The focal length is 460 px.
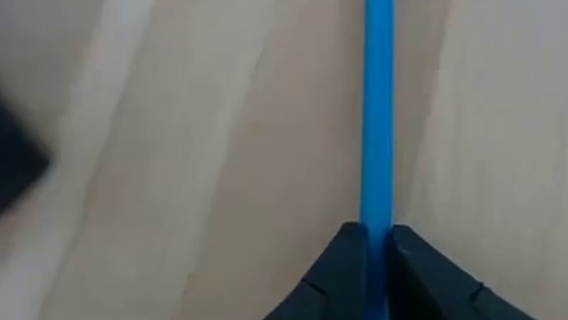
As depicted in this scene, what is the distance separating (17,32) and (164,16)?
1.61 inches

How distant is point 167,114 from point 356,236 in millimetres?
61

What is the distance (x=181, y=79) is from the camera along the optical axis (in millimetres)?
126

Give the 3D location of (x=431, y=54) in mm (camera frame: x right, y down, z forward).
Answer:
(39, -28, 118)

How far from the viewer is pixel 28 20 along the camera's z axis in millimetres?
136

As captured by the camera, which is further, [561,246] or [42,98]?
[42,98]

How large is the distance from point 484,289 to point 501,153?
5.3 centimetres

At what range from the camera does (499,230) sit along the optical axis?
0.346 feet

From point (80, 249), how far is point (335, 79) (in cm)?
7.7

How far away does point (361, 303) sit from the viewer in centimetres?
6.6

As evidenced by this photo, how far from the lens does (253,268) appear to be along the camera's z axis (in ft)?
0.368

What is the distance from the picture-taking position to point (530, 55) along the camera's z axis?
0.373 ft

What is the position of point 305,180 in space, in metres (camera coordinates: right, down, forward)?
(0.006, 0.005, 0.115)

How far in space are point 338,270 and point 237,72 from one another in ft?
0.218

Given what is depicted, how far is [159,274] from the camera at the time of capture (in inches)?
4.53

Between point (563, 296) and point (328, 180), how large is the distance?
6.3 cm

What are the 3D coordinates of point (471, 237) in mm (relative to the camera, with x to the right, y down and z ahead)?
(46, 19, 106)

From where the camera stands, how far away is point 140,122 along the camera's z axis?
0.125 metres

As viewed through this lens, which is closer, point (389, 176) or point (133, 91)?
point (389, 176)

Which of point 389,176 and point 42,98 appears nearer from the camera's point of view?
point 389,176

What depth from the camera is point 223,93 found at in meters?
0.123
